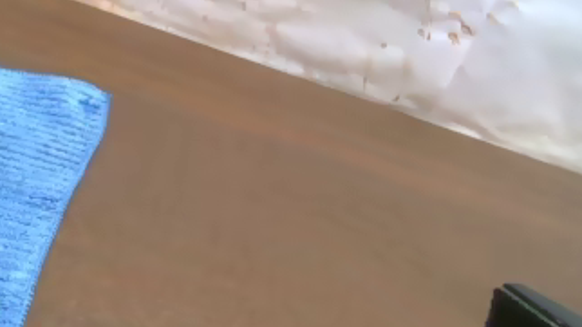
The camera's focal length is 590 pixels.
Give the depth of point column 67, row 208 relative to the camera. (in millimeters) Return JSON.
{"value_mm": 337}
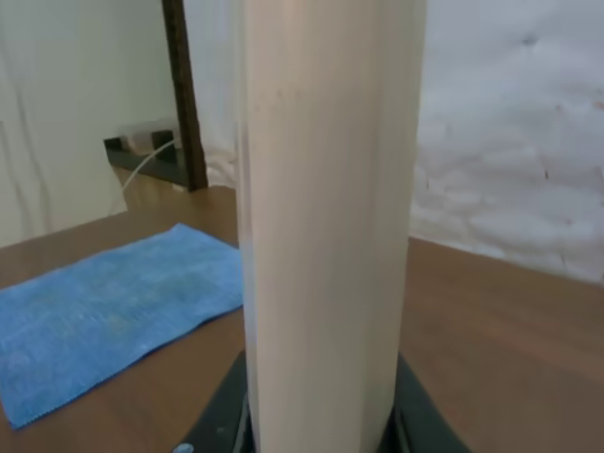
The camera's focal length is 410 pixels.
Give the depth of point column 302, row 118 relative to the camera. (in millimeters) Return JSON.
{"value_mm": 50}
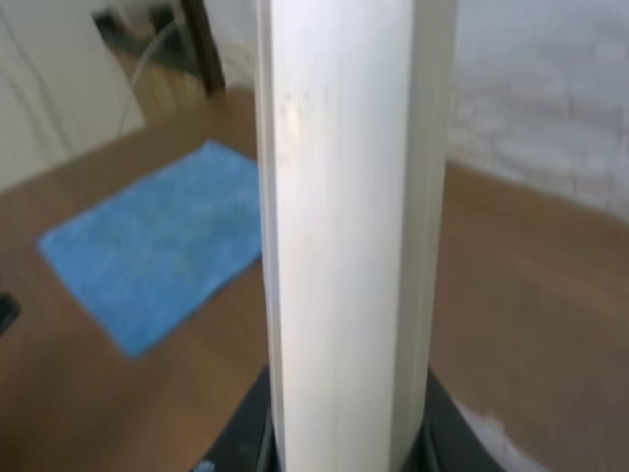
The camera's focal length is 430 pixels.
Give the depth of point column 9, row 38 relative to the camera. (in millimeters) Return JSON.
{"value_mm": 1307}
